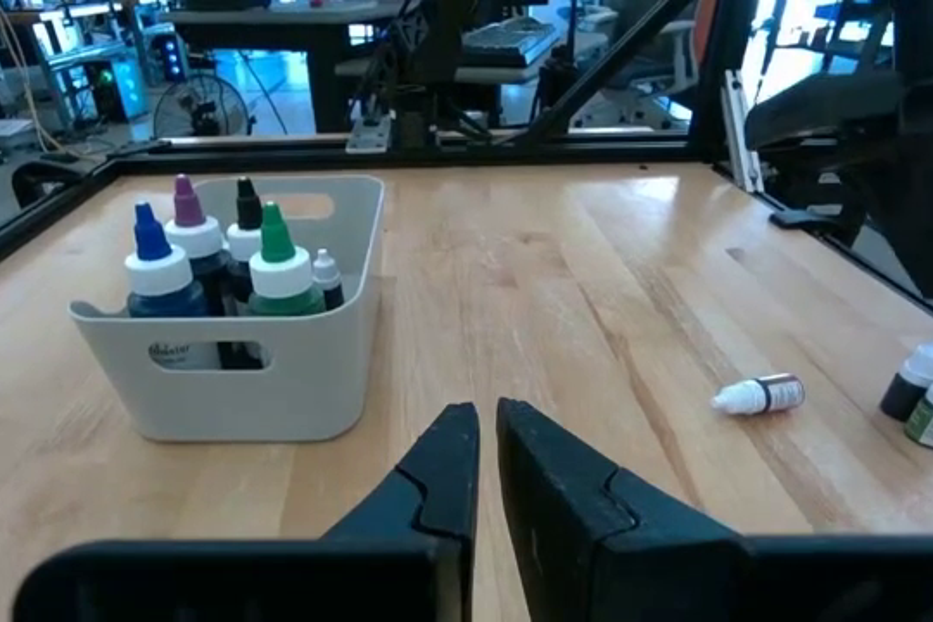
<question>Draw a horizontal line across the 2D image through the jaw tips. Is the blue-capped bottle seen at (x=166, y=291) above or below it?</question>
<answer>above</answer>
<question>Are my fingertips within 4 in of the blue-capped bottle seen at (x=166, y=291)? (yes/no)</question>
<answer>no</answer>
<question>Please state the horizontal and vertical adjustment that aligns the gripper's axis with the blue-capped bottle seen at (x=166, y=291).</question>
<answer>left: 5.2 in, down: 0.8 in</answer>
